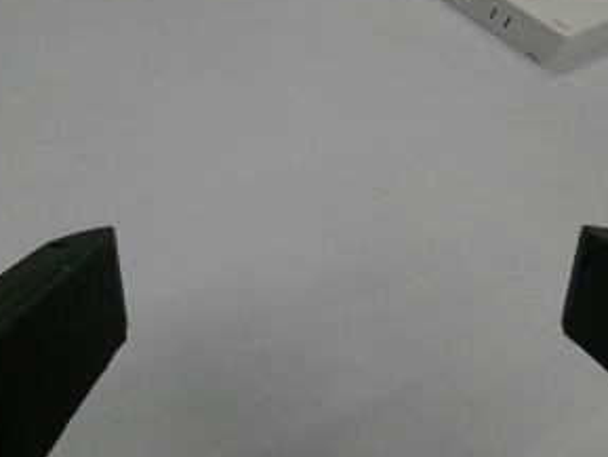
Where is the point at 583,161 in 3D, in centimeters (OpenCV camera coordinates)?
(15.5, -3.7, 24.9)

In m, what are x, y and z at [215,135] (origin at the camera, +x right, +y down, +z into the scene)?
(-0.044, -0.046, 0.231)

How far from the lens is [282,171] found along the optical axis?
221 mm

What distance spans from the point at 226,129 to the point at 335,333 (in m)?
0.12

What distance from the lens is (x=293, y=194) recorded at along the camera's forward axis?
21.4cm

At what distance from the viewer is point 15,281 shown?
0.233 ft

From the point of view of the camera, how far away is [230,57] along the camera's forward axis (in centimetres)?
26.8

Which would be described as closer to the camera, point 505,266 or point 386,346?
point 386,346

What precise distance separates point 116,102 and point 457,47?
21.5cm

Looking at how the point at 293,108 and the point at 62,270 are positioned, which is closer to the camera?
the point at 62,270

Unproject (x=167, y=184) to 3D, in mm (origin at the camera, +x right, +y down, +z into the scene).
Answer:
(-62, -20, 209)

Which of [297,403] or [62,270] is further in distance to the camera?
[297,403]

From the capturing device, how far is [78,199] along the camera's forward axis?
0.20m

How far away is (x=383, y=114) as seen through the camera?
25.3 centimetres

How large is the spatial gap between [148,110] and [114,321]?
0.567ft

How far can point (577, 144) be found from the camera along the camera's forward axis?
25.7 centimetres

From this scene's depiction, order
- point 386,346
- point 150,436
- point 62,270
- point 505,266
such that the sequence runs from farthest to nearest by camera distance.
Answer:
1. point 505,266
2. point 386,346
3. point 150,436
4. point 62,270

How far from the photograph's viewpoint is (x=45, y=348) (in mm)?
69

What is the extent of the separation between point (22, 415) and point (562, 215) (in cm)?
23.3

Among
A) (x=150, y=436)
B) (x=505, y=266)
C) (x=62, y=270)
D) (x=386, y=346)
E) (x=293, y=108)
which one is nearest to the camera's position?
(x=62, y=270)

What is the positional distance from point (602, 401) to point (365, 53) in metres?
0.22

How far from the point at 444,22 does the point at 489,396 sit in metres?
0.26

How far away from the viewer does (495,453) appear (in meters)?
0.15
